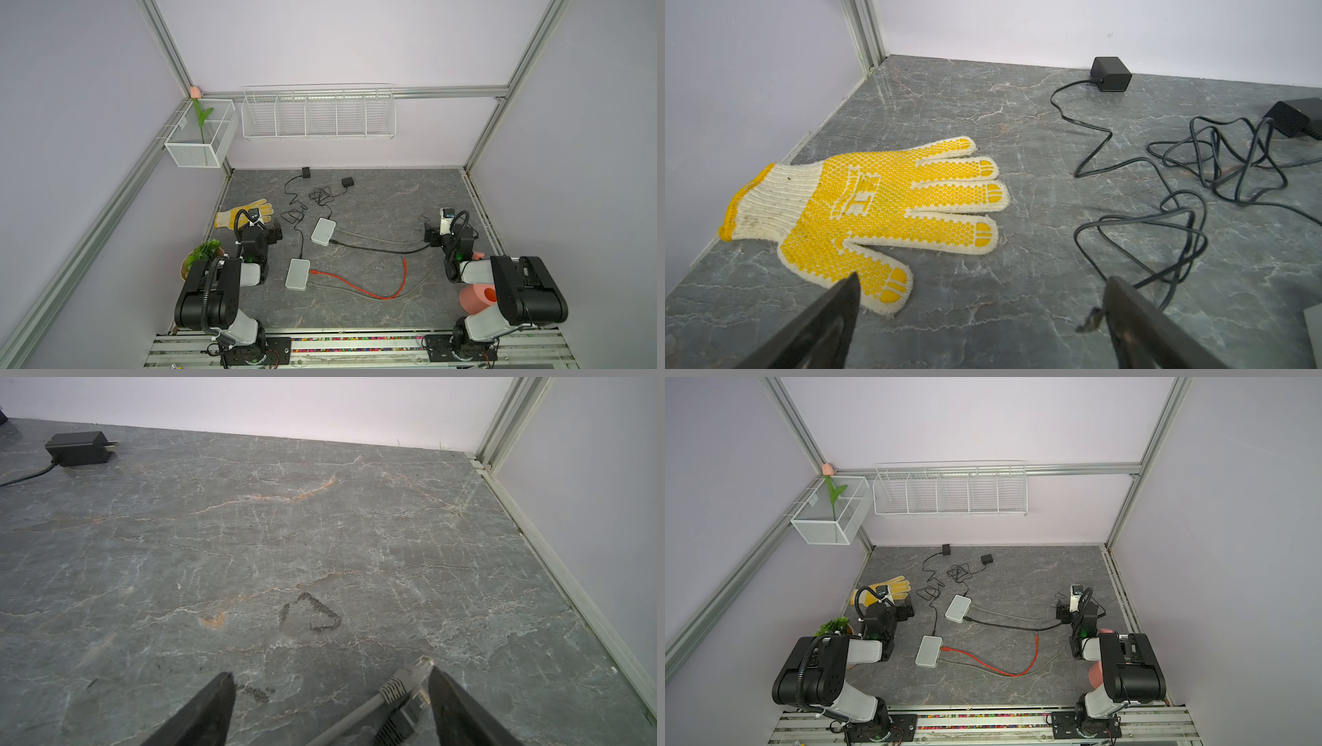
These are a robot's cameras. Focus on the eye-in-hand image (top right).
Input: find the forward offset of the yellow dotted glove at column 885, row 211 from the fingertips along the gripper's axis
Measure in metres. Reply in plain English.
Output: In the gripper's forward direction, the gap from the tips to the yellow dotted glove at column 885, row 211 measures 0.111 m.
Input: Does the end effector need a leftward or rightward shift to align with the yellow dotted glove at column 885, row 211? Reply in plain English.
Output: Relative to my fingers, the yellow dotted glove at column 885, row 211 is on my left.
